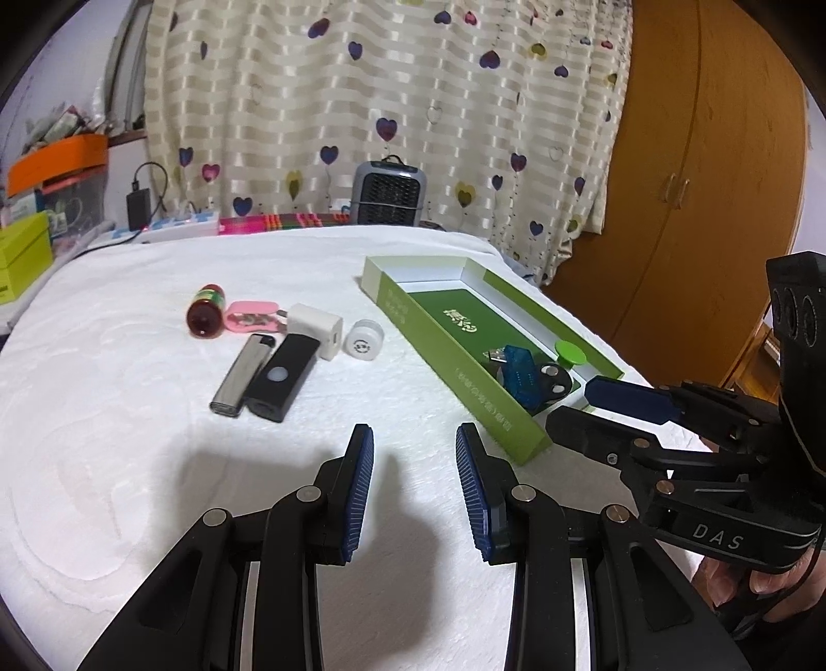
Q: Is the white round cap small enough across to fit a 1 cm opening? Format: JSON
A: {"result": false}
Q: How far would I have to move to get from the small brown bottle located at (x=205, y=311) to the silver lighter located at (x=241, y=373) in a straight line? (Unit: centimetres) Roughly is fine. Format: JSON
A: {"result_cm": 6}
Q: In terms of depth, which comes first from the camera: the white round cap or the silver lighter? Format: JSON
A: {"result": "silver lighter"}
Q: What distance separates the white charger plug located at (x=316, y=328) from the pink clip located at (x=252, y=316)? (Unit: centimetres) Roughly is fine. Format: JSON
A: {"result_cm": 6}
